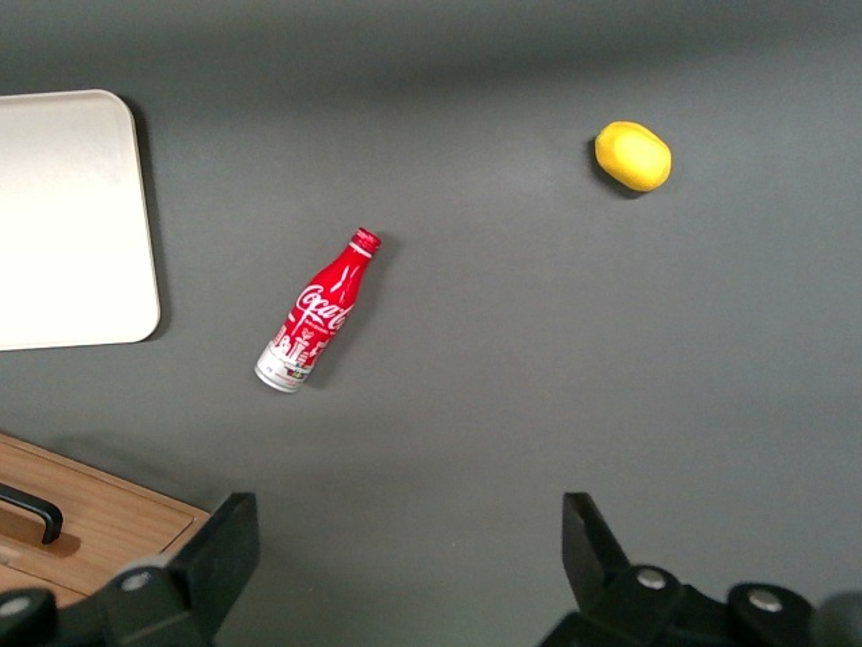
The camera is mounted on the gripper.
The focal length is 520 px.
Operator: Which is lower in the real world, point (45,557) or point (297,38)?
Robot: point (297,38)
